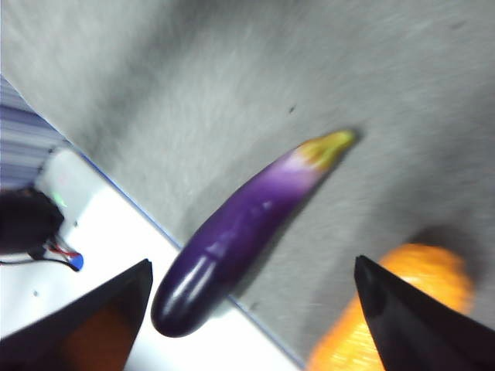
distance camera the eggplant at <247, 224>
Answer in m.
about 0.238 m

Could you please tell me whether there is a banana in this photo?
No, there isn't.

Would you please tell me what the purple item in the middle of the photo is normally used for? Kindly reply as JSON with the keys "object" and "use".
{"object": "eggplant", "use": "cooking and eating as a vegetable"}

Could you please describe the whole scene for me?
A glossy purple eggplant with a yellowish-green end rests on a grey surface, with an orange object near the lower right. Dark, blurry gripper fingers reach in from the bottom edge. On the left, beyond the edge of the grey surface, there is a white area and a blurry dark object with a cable beside it.

